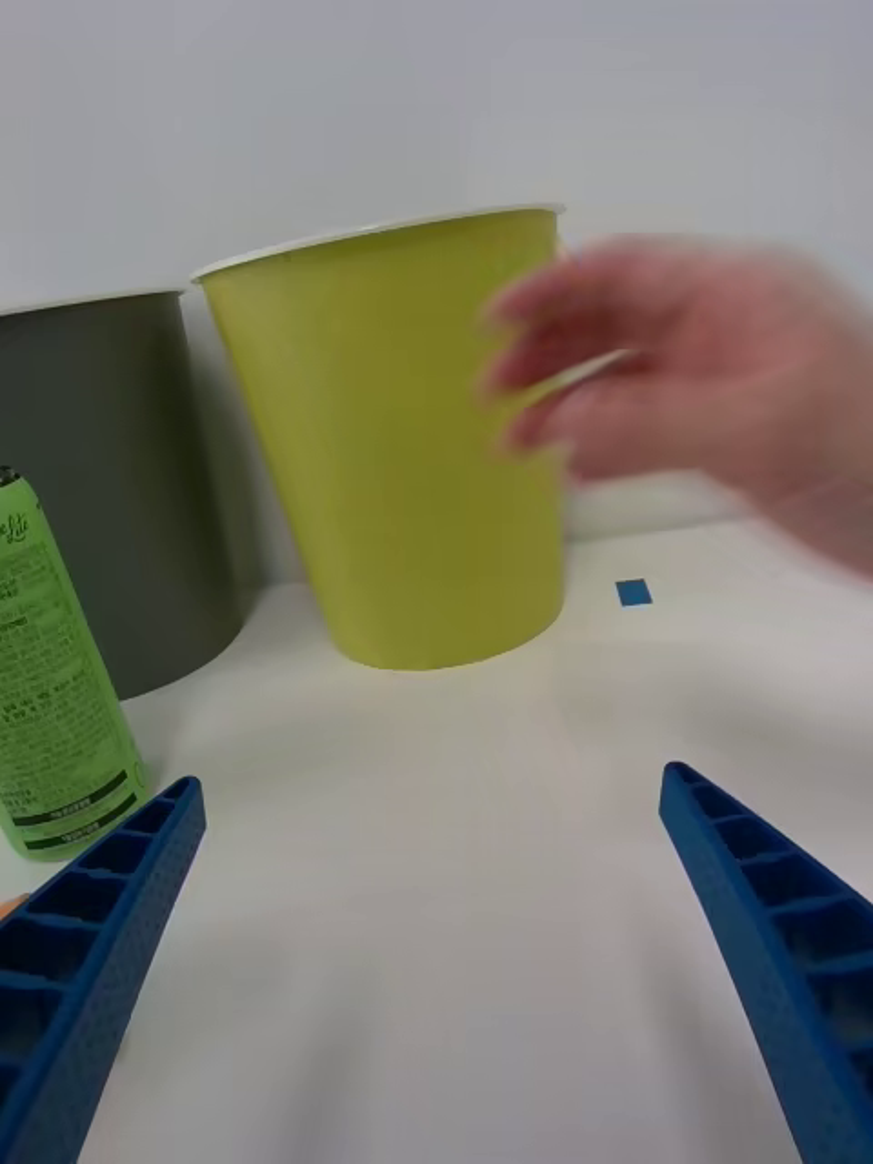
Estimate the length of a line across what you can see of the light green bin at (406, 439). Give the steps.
Physical span ~ 23.0 cm
Edges: (372, 230), (435, 667)
Span in the image = sqrt((435 - 372)**2 + (667 - 230)**2) = 442 px
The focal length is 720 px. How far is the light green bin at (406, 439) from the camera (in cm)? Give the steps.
Depth = focal length * physical span / span in the image = 720 * 23.0 / 442 = 37.5 cm
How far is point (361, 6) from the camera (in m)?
0.43
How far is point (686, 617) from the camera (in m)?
0.42
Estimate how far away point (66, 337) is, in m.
0.36
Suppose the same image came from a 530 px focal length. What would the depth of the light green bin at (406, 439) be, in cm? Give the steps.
Depth = focal length * physical span / span in the image = 530 * 23.0 / 442 = 27.6 cm
